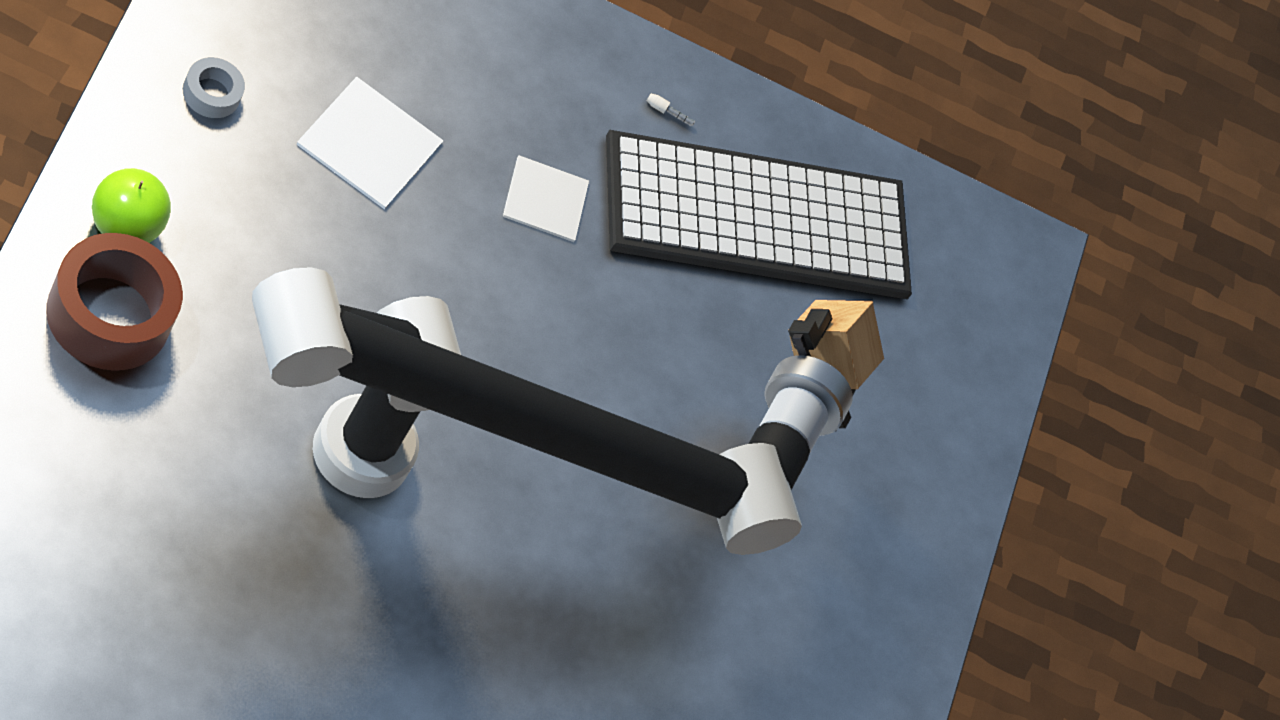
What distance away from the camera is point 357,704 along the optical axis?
10.003ft

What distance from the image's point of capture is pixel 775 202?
11.311ft

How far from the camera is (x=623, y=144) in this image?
3421 millimetres

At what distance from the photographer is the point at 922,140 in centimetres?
464.8

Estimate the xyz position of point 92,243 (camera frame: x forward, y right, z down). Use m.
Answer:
(3.130, -0.472, -0.100)

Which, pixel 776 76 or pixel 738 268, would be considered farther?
pixel 776 76

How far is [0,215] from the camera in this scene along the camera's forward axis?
4.125m

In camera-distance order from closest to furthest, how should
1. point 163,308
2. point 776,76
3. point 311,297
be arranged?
point 311,297 < point 163,308 < point 776,76

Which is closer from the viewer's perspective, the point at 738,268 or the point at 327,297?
the point at 327,297

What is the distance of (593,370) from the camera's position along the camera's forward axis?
3.301 m

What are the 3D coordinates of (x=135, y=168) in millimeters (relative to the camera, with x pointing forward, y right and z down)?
(3176, -441, -168)

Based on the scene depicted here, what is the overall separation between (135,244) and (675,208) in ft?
1.768

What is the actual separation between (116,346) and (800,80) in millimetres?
1701

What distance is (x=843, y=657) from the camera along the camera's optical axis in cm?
323.7

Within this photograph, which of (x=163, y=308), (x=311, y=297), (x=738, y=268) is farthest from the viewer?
(x=738, y=268)

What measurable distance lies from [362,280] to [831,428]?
1.458 ft

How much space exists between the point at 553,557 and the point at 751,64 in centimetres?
154.5

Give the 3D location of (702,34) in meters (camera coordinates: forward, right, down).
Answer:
(4.612, 0.079, -0.414)

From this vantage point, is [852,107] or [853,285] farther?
[852,107]

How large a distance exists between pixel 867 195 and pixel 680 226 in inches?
8.19

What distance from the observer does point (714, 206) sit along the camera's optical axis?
3420mm

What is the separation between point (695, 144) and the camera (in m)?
3.456

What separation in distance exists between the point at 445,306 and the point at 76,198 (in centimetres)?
38.8
